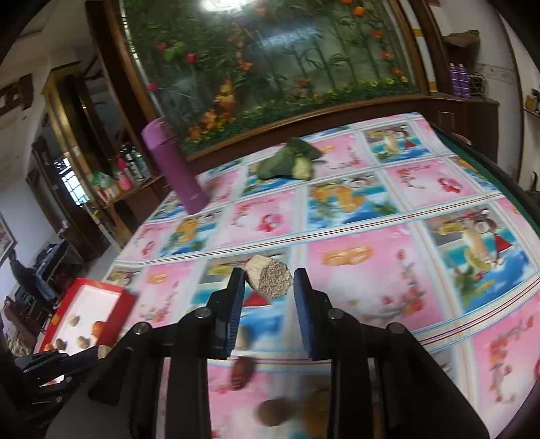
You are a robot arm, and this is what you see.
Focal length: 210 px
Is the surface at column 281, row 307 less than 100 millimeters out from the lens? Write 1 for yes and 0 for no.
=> 0
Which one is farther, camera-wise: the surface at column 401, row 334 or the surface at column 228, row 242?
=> the surface at column 228, row 242
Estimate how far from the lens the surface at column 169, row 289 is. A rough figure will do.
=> 259 millimeters
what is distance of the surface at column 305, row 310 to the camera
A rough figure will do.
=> 85 millimeters
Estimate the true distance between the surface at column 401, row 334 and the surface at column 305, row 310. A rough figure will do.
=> 45 millimeters
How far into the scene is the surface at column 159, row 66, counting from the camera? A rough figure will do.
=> 970 millimeters
